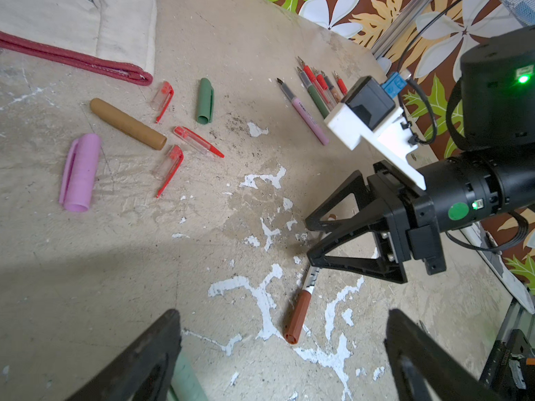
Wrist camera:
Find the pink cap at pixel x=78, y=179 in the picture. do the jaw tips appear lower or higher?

Lower

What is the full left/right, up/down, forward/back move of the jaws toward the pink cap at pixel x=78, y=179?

Left 14.2 cm; up 2.4 cm; forward 8.4 cm

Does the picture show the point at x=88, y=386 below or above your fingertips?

Below

